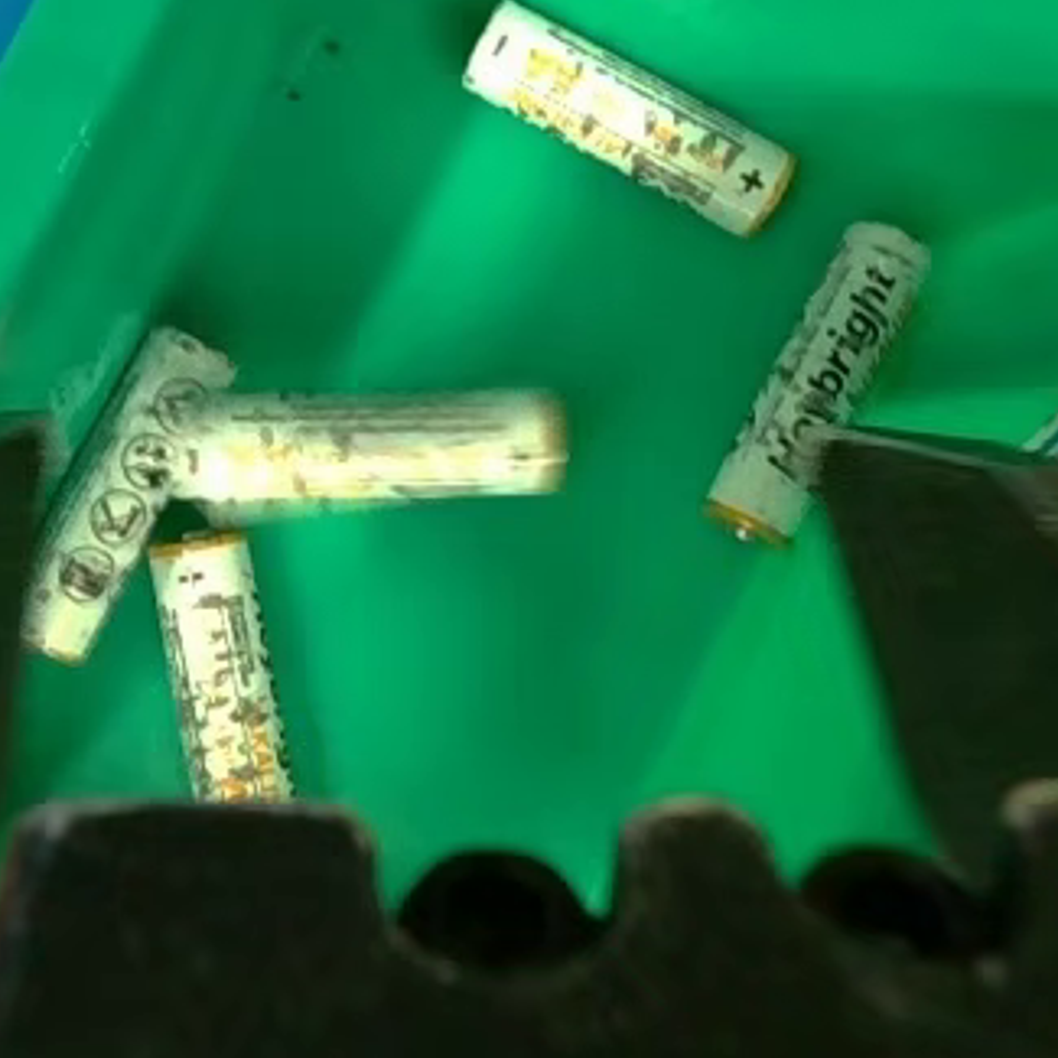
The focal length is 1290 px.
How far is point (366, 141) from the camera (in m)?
0.191
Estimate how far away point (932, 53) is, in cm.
13.7
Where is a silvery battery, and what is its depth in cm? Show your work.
Position in the image: (542, 73)
Opposite edges: (480, 39), (778, 199)
Size in the image = √((778 - 480)² + (199 - 39)²) = 338 px
Real size ≈ 4.8 cm
Distance from the camera = focal length · real size / size in the image = 1290 · 4.8 / 338 = 18.3 cm
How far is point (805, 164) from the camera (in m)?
0.179
